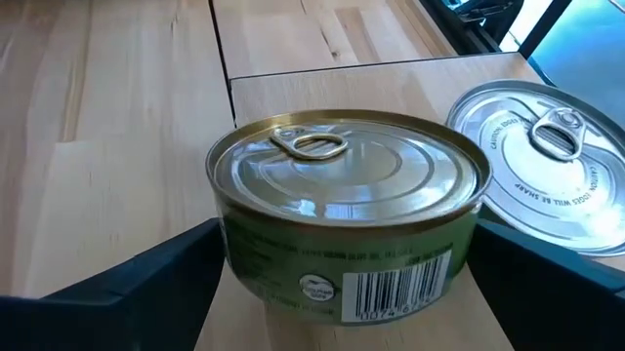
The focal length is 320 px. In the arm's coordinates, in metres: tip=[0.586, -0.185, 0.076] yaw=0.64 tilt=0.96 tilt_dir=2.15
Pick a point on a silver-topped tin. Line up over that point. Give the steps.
Silver-topped tin: at (552, 155)
Going straight down, the gripper lands at: (348, 229)
Error right in the image ≈ 0.085 m
Error up in the image ≈ 0.032 m
Image right, in the arm's axes = (cos(yaw), sin(yaw)) = (cos(0.64), sin(0.64)) = (0.802, 0.597)
Image up, in the arm's axes = (-sin(yaw), cos(yaw)) = (-0.597, 0.802)
Move = error right × image right + error up × image up = 0.085 × (0.802, 0.597) + 0.032 × (-0.597, 0.802) = (0.049, 0.076) m
Goal = tip + move = (0.586, -0.185) + (0.049, 0.076) = (0.635, -0.109) m
Distance to move = √(0.049² + 0.076²) = 0.090 m
Lined up to begin with (within 0.02 m)? 0.090 ≥ 0.02, so no
